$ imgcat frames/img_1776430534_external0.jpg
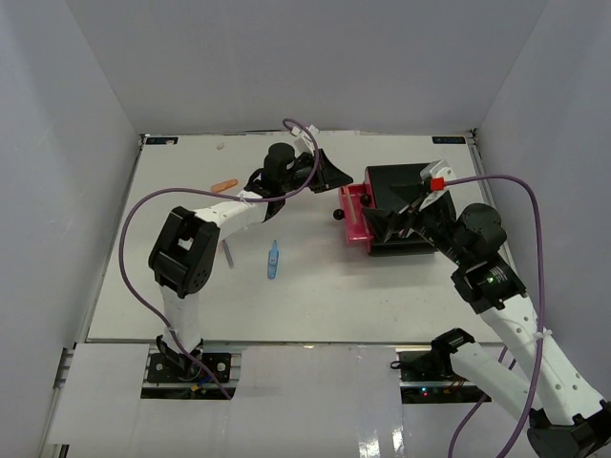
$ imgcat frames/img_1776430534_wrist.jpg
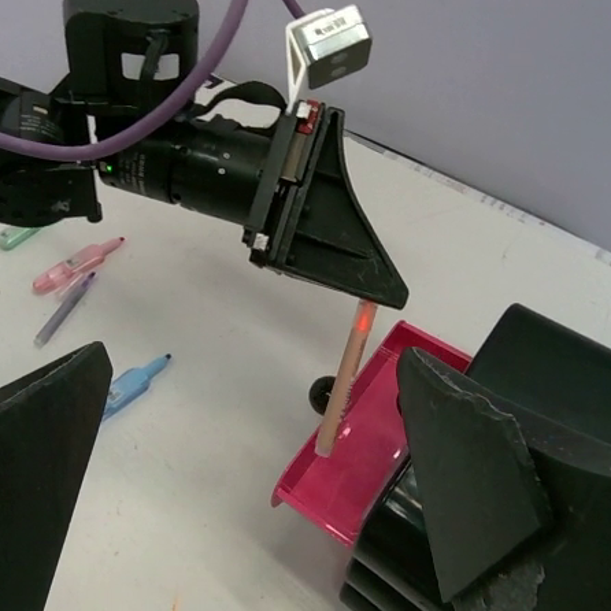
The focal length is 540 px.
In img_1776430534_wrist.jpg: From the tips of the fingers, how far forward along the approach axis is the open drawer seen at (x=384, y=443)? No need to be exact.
88 millimeters
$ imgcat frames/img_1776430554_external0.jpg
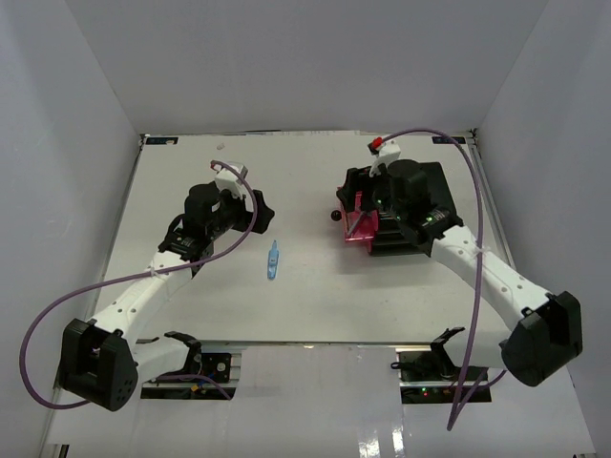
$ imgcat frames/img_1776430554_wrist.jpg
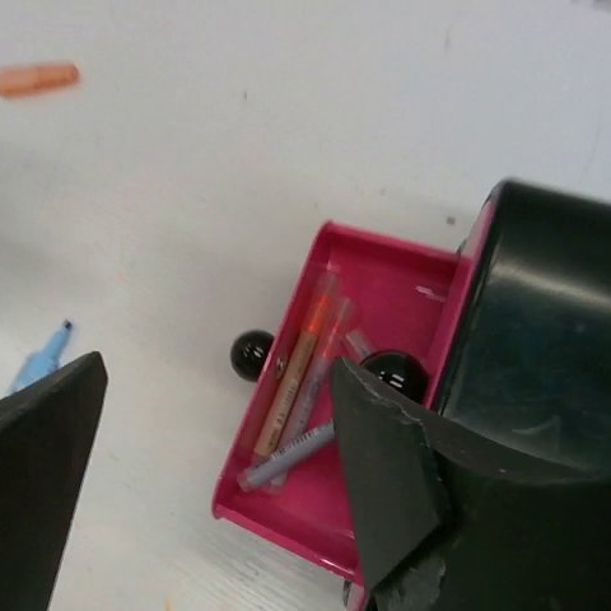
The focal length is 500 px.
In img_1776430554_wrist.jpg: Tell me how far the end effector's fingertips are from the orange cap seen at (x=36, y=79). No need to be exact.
447 millimeters
